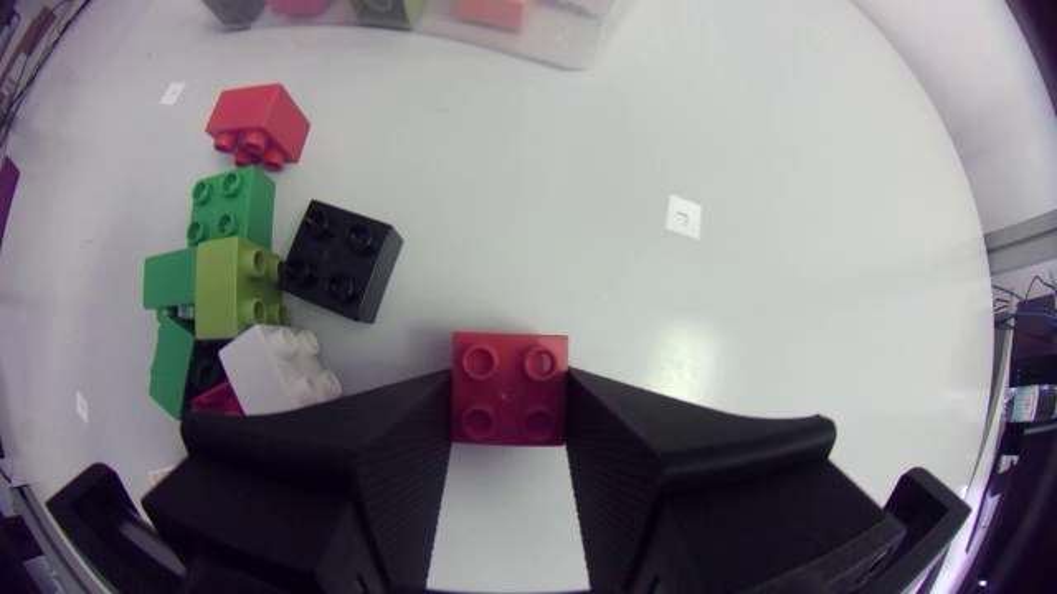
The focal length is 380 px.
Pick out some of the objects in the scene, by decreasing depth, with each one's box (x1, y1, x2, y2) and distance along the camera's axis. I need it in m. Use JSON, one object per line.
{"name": "clear plastic container", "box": [200, 0, 634, 69], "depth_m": 0.123}
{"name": "black toy brick", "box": [279, 200, 403, 323], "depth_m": 0.107}
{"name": "lime green toy brick", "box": [187, 167, 274, 249], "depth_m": 0.106}
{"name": "lime green toy brick", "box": [195, 238, 289, 340], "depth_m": 0.091}
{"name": "white toy brick", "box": [220, 325, 342, 414], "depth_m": 0.087}

